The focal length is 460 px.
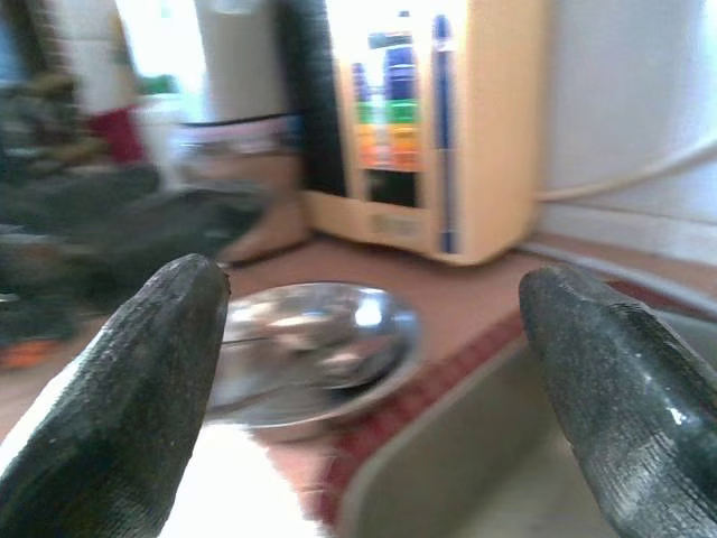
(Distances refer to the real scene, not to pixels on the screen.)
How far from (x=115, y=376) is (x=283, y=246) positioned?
44.0 cm

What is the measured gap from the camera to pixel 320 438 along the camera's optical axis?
0.236 metres

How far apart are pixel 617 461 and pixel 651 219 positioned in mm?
415

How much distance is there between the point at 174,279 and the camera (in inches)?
3.26

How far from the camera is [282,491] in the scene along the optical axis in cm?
20.9

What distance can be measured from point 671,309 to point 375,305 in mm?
230

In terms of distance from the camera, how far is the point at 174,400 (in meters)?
0.070

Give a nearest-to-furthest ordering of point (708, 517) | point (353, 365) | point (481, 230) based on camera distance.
point (708, 517), point (353, 365), point (481, 230)

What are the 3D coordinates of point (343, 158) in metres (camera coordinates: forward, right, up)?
(0.441, -0.012, 0.102)

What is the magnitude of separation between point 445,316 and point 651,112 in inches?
9.98

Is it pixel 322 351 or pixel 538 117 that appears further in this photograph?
pixel 538 117

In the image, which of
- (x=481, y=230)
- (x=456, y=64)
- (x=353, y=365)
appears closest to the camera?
(x=353, y=365)

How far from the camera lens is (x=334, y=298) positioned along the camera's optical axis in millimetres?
342

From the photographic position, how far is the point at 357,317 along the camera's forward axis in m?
0.320

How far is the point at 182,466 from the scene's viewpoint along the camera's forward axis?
0.072 metres

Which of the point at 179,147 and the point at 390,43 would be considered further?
the point at 179,147

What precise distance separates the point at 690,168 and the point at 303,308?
0.340m

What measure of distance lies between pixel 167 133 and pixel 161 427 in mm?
538

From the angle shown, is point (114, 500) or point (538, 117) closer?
point (114, 500)

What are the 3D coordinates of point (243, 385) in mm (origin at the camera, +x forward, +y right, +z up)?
(272, -68, -74)

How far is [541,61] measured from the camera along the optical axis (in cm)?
39.8

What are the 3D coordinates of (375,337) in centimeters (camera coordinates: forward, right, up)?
(29.4, 1.3, -4.9)

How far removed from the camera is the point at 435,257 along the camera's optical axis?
1.300 ft
